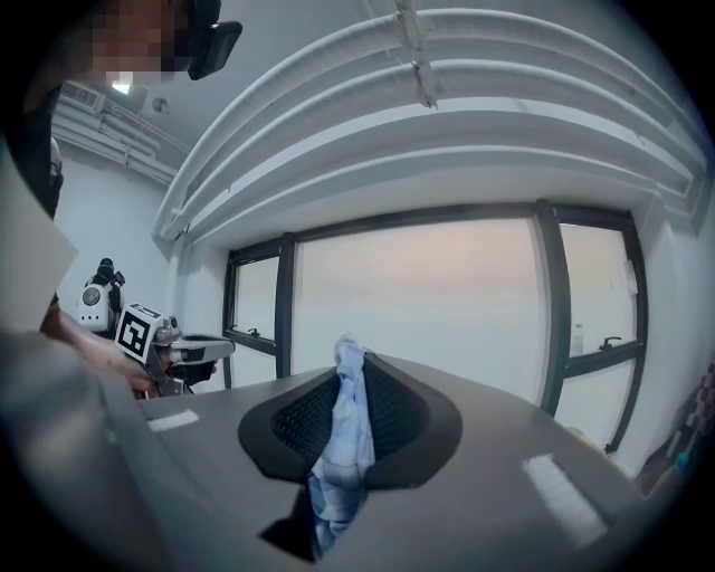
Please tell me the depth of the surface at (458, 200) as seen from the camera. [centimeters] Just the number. 75
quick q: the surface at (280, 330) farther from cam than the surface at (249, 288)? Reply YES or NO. NO
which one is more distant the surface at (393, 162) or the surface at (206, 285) surface at (206, 285)
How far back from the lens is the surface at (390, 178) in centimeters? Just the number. 66
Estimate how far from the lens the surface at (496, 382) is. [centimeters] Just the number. 66
